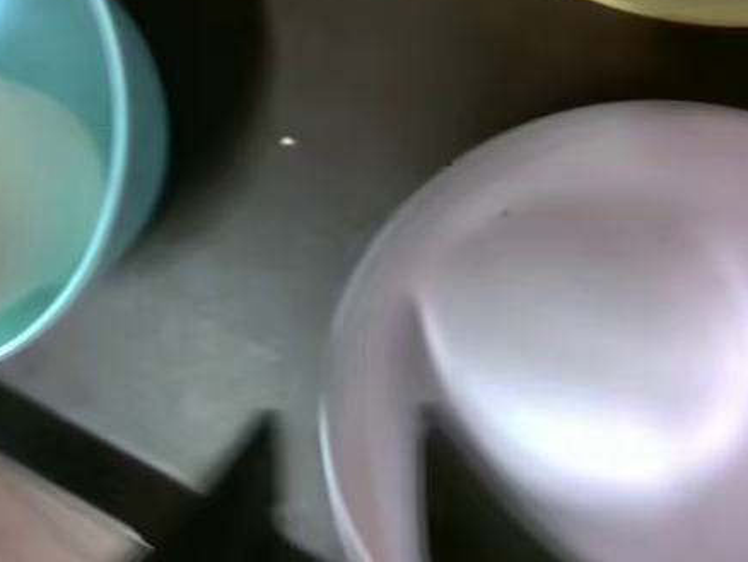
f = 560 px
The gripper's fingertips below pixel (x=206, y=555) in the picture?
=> No.
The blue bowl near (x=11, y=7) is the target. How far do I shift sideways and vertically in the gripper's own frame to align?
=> It's 3.7 inches to the left and 2.7 inches up.
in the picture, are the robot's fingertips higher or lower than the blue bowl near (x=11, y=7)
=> The robot's fingertips are lower in the picture.
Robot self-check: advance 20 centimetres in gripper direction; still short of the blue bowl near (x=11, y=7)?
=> no
